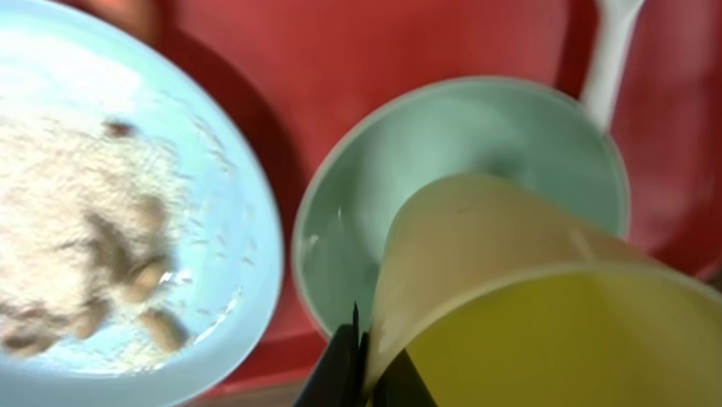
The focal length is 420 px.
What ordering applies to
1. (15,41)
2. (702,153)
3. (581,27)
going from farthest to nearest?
(702,153)
(581,27)
(15,41)

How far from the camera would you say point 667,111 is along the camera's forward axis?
0.183m

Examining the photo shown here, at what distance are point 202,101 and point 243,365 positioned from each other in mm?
134

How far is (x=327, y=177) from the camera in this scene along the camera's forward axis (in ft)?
0.448

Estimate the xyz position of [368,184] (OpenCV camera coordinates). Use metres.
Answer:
(0.003, -0.008, 0.177)

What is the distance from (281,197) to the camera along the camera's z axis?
0.596ft

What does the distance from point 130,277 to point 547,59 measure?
7.93 inches

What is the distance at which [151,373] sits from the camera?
206mm

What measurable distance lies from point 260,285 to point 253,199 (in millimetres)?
43

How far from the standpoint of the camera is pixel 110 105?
0.511 ft

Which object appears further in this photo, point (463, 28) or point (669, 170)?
point (669, 170)

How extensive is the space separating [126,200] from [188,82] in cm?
6.3

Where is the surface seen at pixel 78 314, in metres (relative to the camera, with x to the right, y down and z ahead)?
(-0.127, 0.050, 0.187)

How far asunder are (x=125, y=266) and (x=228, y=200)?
2.11 inches

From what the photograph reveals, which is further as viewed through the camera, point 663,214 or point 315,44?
point 663,214

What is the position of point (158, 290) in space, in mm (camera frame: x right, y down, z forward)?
(-92, 39, 190)

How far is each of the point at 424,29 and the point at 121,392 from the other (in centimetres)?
21.7

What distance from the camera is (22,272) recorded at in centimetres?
17.7

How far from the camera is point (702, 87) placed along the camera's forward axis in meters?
0.180

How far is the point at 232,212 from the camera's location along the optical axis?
177 millimetres

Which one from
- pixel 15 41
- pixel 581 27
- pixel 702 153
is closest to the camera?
pixel 15 41

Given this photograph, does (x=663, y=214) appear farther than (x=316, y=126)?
Yes

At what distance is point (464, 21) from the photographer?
161 millimetres
